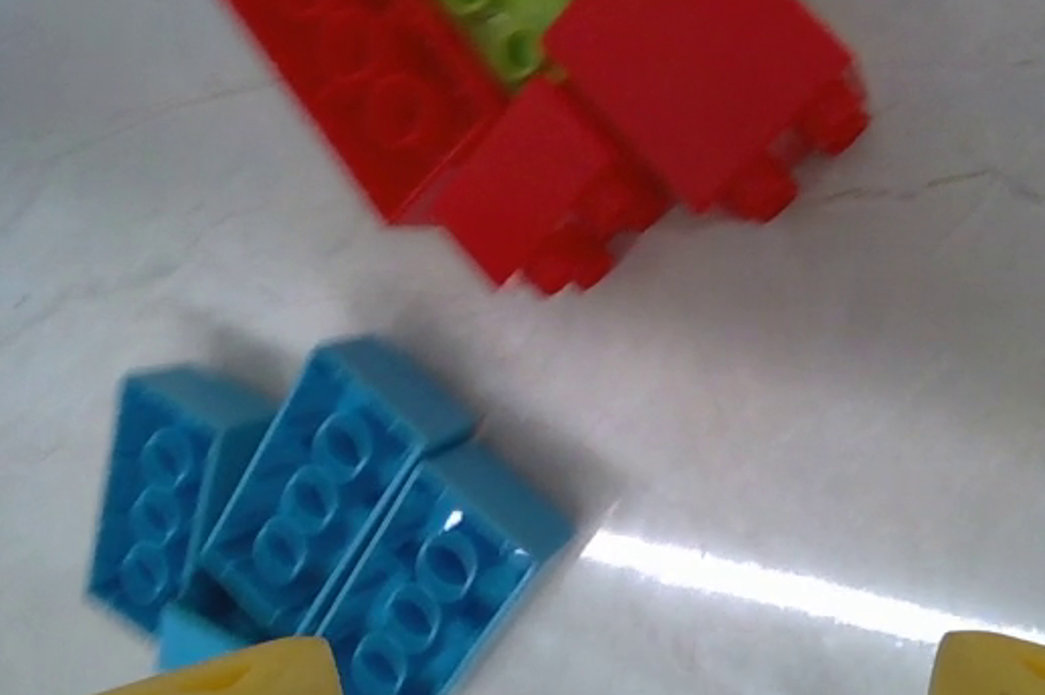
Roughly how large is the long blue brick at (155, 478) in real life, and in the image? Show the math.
Real span ≈ 6.5 cm
Opposite edges: (93, 595), (211, 374)
Apparent span = √((211 − 93)² + (595 − 374)²) = 251 px
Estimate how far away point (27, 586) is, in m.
0.25
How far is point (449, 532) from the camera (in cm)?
16.0
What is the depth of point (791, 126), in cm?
11.5
